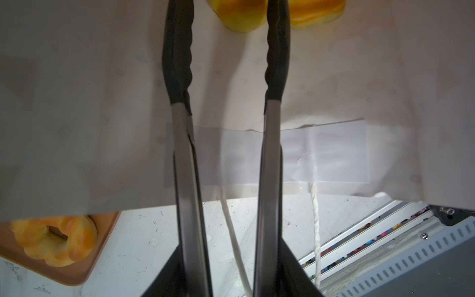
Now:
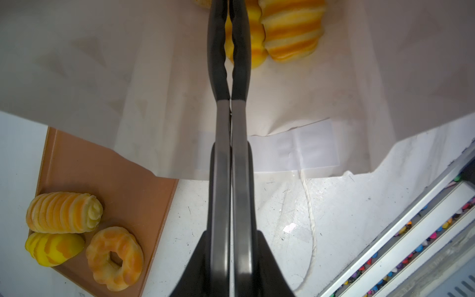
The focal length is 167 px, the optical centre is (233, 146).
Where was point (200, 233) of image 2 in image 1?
[170, 213]
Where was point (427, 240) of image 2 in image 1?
[378, 236]
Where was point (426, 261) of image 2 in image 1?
[371, 251]
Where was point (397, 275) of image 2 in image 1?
[346, 260]
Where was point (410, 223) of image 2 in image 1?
[370, 222]
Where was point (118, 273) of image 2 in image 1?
[61, 249]
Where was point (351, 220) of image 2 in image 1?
[326, 216]
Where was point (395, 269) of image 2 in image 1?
[346, 256]
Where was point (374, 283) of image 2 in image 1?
[327, 264]
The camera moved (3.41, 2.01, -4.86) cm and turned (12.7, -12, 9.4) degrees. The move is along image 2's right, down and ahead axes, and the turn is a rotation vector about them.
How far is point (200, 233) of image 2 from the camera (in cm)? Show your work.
In image 1: (170, 213)
Lens distortion: small, but non-square pixels can throw off triangulation
Estimated depth: about 28.3 cm
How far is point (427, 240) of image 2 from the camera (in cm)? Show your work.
In image 1: (378, 236)
Lens distortion: small, but non-square pixels can throw off triangulation
Estimated depth: about 22.5 cm
